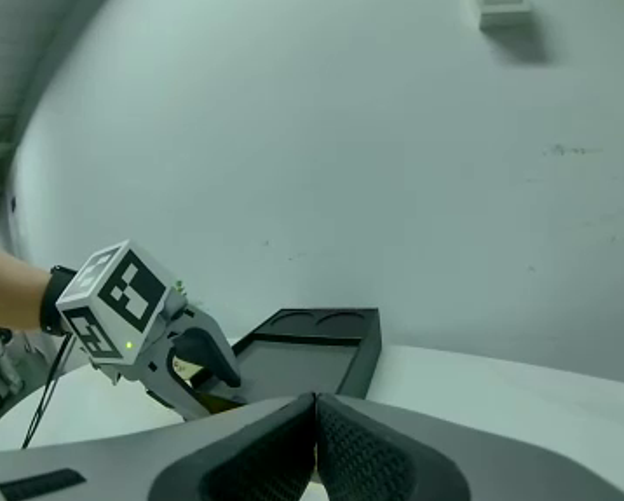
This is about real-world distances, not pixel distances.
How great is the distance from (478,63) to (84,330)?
0.615 m

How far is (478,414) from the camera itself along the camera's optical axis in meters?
0.253

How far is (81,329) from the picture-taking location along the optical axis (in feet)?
0.583

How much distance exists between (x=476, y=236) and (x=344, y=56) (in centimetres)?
39.6

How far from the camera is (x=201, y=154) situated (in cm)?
60.4

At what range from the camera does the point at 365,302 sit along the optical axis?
0.493 metres

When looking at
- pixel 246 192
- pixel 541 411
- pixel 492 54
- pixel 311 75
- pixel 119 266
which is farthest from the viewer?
pixel 246 192

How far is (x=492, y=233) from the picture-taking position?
0.379 metres

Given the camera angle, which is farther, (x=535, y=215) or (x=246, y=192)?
(x=246, y=192)

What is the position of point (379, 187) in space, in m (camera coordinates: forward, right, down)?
(0.448, 0.116, -0.110)

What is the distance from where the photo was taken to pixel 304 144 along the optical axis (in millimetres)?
491

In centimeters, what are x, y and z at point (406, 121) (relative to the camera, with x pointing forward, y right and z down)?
(40.8, 15.8, -21.9)

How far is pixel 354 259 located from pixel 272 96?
0.367 m

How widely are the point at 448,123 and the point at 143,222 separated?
84.1 cm

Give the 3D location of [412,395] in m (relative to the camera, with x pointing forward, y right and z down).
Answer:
(0.320, 0.139, 0.200)

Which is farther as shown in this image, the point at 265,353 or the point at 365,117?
the point at 365,117

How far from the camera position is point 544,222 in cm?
33.9

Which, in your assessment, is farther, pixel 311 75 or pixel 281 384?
pixel 311 75

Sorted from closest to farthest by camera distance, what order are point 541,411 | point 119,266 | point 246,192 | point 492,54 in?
1. point 119,266
2. point 541,411
3. point 492,54
4. point 246,192

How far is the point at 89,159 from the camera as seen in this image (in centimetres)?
87.5

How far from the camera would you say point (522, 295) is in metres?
0.368

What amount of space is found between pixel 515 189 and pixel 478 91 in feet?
0.552

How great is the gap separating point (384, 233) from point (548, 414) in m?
0.363
